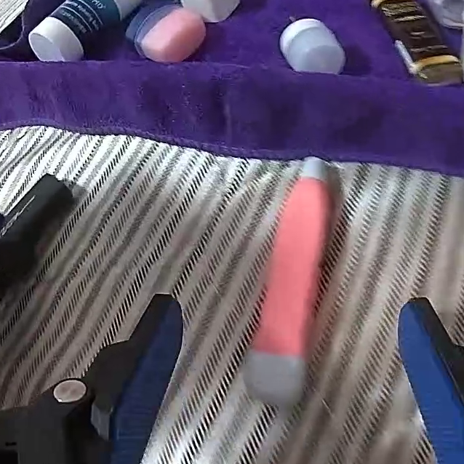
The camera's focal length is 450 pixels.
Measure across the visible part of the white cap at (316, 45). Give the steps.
Actual size ~ 2.7 cm
Edges: (280, 43), (341, 47)
Size in the image = sqrt((341 - 280)**2 + (47 - 43)**2) = 61 px
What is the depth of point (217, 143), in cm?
18.2
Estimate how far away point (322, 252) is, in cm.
14.4
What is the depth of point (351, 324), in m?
0.135
